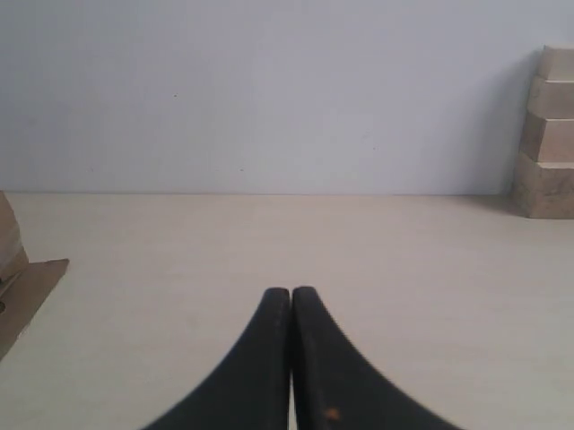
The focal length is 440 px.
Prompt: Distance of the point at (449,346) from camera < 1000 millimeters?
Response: Yes

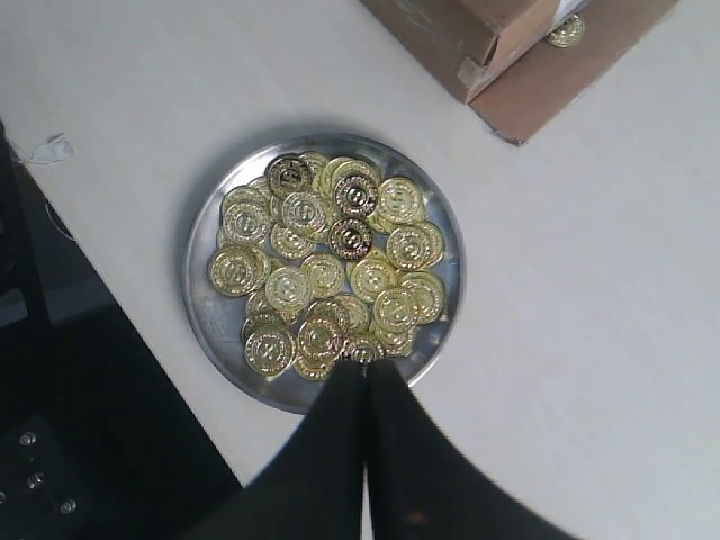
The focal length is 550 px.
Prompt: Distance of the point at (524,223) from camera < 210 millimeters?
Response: No

